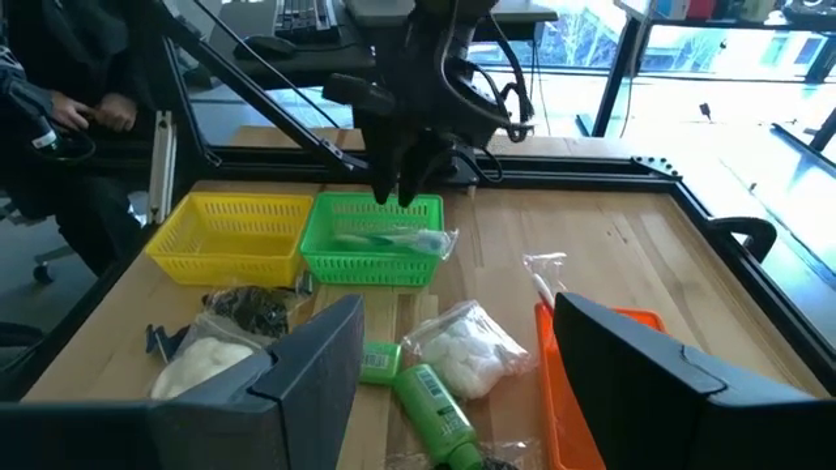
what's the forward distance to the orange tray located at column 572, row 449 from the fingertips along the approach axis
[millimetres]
158 millimetres
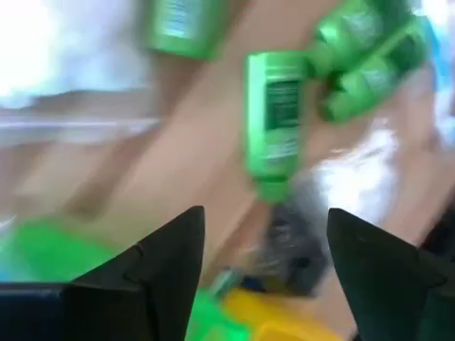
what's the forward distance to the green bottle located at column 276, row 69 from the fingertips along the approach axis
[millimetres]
87 millimetres
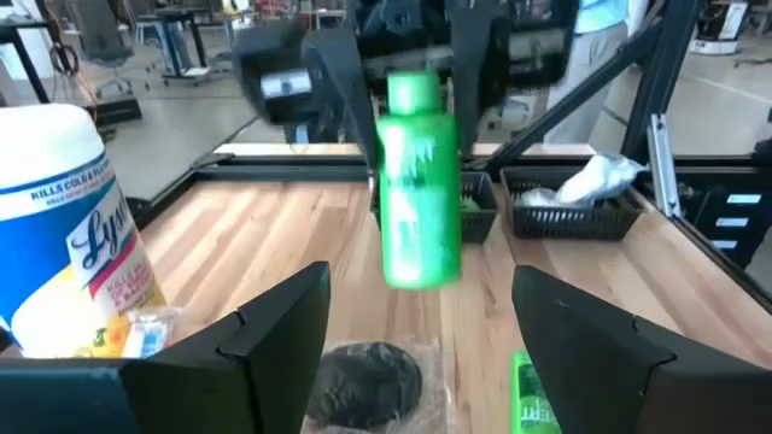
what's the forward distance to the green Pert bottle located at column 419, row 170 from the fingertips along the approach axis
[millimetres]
65 millimetres
